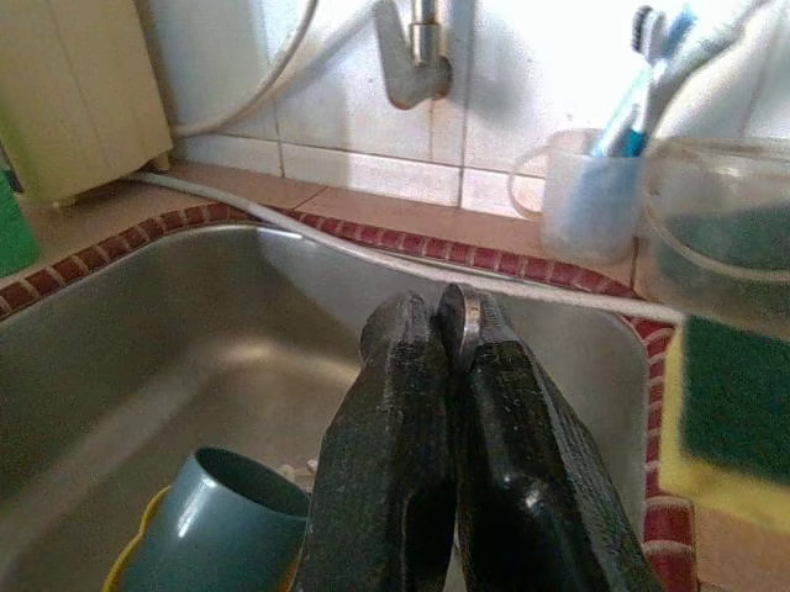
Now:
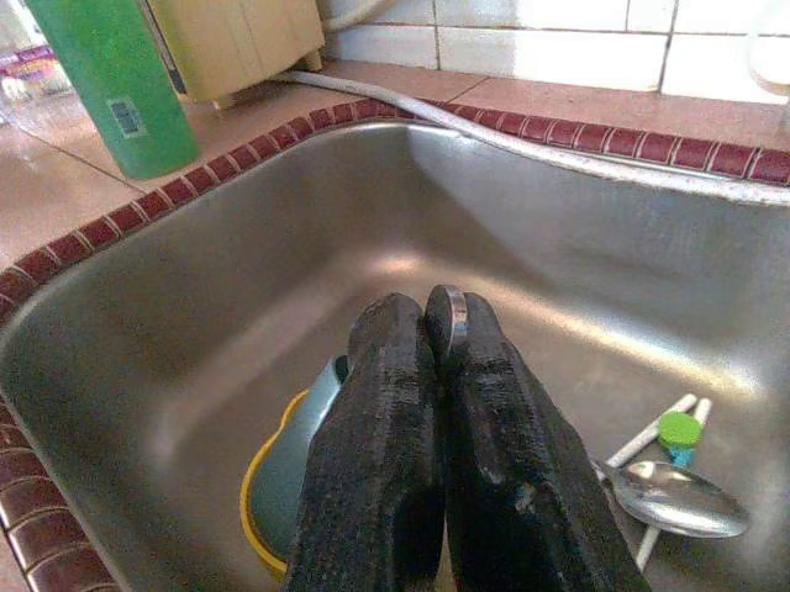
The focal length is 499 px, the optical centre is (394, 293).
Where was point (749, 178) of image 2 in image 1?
[522, 277]
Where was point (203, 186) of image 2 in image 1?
[46, 289]
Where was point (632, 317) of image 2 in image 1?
hidden
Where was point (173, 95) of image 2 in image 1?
[12, 199]
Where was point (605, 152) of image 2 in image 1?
[423, 255]
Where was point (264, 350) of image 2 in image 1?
[111, 453]
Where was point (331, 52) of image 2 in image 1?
[179, 156]
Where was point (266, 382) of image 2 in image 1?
[113, 487]
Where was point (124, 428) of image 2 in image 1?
out of view
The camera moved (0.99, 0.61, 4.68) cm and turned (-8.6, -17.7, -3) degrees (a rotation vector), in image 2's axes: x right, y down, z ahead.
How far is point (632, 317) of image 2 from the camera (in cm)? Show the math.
Match in image 1: hidden, so can't triangulate
Depth by eye ≈ 34.3 cm
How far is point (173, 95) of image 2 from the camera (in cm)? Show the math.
Match in image 1: (12, 199)
Lens distortion: small
With the camera's turn undone = (12, 199) rotated by (8.6, 17.7, 3) degrees = (212, 126)
Disparity in x = 212 - 173 = 39 px
Pixels from centre = 212 - 394 = -182 px
Depth = (focal length * move right - pixels from centre * move ahead) / disparity = (499 * 0.99 - (-182) * 4.68) / 39 = (494.01 - (-851.76)) / 39 = 1345.77 / 39 = 34.5 cm
